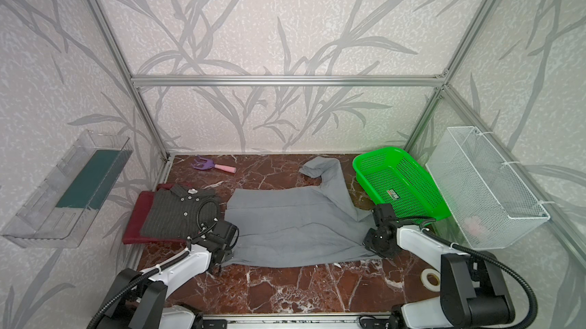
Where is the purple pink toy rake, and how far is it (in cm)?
(209, 165), 120.5 cm
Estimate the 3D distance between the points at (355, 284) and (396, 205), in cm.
38.8
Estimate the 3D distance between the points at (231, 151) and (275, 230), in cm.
51.0
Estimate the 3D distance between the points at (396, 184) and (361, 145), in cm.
26.9
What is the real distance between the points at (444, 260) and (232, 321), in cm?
62.5
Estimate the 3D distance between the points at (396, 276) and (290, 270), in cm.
36.9
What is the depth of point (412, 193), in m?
1.091
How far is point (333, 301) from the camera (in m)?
0.822
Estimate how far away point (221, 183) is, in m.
1.139
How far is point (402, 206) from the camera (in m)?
1.045
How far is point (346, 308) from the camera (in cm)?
80.4
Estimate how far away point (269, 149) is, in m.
1.274
